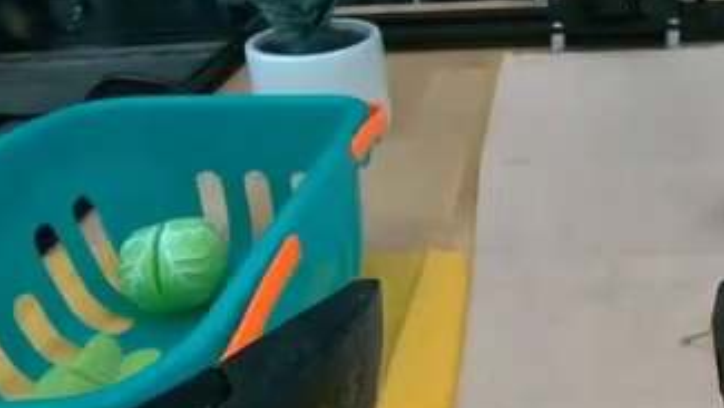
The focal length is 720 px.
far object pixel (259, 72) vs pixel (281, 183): pixel (259, 72)
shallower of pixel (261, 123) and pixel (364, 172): pixel (261, 123)
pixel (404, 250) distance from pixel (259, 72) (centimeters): 18.8
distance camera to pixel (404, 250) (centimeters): 40.2
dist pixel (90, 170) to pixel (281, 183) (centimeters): 9.3
